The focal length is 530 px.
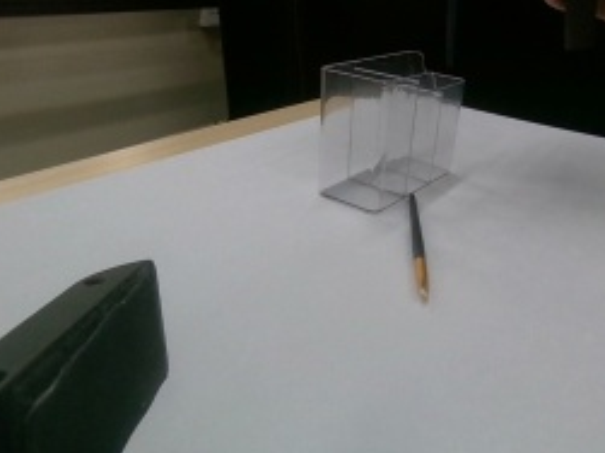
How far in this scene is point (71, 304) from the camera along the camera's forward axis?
7.7cm

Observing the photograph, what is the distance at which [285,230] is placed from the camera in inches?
14.70

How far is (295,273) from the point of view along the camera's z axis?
12.79 inches

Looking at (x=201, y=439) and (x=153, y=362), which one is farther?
(x=201, y=439)

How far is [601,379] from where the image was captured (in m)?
0.240

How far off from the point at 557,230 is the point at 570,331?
0.127m

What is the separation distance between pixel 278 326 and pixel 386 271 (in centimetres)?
8.6

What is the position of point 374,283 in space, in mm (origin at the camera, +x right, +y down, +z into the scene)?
(44, 34, 315)

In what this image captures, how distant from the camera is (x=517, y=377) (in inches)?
9.57

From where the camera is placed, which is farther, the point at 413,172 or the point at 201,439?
the point at 413,172

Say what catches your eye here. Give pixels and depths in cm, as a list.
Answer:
- organizer (394, 133): 38.0 cm

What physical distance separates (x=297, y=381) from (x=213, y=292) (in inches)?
3.43

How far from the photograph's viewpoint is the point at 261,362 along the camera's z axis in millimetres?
254

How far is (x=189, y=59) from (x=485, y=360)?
1.740 m

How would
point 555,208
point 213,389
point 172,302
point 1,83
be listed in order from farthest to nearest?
point 1,83 > point 555,208 > point 172,302 > point 213,389

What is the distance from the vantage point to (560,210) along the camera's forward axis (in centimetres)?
41.0

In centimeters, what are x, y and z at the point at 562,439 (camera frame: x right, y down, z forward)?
(11.1, 9.1, 20.9)

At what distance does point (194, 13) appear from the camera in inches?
69.49
